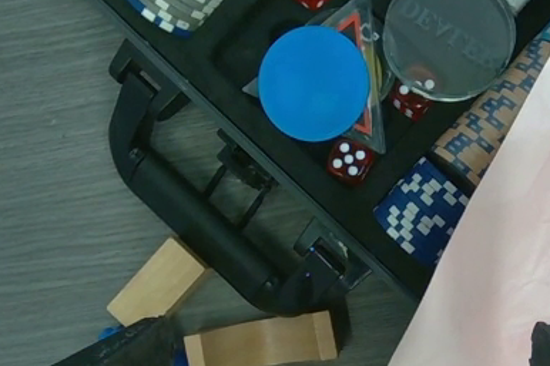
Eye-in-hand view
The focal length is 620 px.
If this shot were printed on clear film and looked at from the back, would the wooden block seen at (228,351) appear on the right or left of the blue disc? Right
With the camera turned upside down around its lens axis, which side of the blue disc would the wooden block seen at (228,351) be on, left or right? Right
